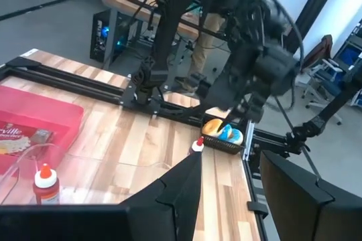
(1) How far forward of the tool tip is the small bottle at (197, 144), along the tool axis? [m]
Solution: 0.399 m
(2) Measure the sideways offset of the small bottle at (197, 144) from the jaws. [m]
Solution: 0.053 m left
